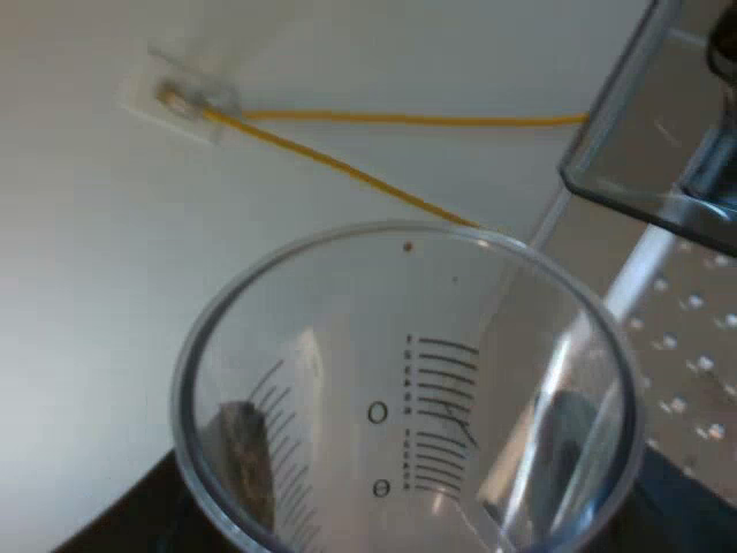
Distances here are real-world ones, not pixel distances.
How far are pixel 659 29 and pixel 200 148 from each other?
73.5cm

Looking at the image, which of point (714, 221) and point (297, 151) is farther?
point (297, 151)

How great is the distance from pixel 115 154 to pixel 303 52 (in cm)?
26.8

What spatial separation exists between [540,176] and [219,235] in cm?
47.9

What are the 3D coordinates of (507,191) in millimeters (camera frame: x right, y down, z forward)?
(192, -152, 1038)

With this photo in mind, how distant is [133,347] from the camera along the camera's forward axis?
3.081 ft

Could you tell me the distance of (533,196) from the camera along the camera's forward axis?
105.6 cm

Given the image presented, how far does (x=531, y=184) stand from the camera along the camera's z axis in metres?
1.047

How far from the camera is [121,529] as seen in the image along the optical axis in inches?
3.05

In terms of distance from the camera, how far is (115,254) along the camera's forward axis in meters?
0.896

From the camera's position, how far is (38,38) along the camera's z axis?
2.624 ft

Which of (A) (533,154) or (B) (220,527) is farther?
(A) (533,154)

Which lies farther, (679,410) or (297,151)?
(297,151)

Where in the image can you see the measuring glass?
(397, 368)

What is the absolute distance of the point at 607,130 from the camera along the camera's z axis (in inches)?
9.54

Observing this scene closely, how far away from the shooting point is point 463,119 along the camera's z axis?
98.5 centimetres

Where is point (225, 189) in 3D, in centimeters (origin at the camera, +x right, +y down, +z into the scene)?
(-20.0, -13.7, 91.6)

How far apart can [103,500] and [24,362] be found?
9.24 inches
